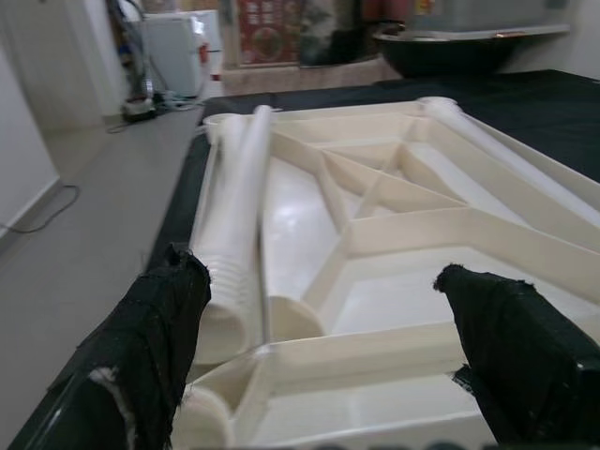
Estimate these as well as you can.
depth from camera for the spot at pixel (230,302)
18.5 cm
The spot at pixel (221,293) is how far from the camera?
18.8 cm
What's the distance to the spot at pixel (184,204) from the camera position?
41.2 cm
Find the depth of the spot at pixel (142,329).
6.7 cm
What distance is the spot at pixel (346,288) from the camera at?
27.5 cm
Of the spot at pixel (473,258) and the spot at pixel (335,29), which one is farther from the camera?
the spot at pixel (335,29)
